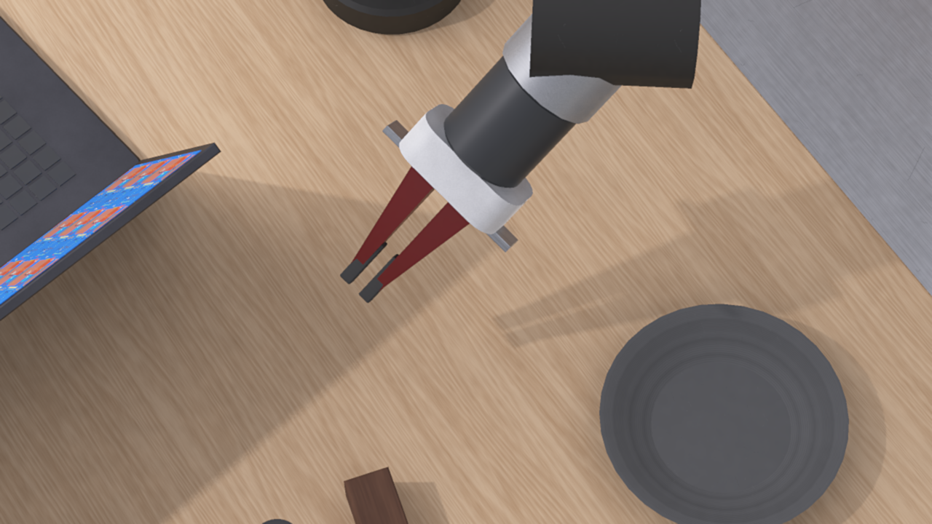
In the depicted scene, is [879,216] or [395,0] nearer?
[395,0]

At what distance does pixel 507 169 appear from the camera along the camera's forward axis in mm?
1481

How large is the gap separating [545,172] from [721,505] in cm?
30.8

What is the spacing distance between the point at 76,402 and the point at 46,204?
16.5cm

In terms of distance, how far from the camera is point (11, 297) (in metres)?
1.47

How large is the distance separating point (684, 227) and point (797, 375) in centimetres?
15.3

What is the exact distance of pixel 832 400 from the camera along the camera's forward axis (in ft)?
5.31

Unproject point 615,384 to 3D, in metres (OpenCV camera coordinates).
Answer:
(0.111, 0.091, 1.623)

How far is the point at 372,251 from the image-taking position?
5.095 feet

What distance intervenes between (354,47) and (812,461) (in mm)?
504

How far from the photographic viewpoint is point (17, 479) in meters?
1.61

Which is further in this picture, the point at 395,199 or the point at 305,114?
the point at 305,114

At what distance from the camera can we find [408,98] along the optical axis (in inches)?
69.21

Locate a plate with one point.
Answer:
[724, 417]

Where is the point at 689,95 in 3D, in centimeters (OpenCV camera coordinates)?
(18.0, -13.4, 175.9)

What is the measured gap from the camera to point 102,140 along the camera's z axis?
5.667ft

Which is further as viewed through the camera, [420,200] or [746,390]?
[746,390]

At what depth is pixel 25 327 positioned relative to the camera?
5.472ft
